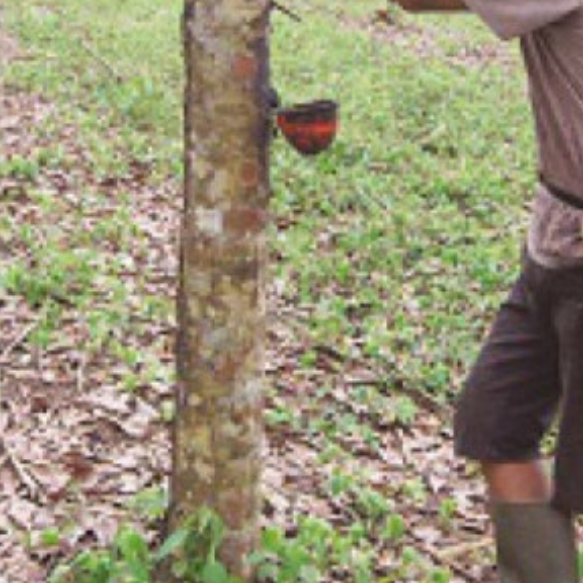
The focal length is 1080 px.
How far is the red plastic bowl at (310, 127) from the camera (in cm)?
278.7
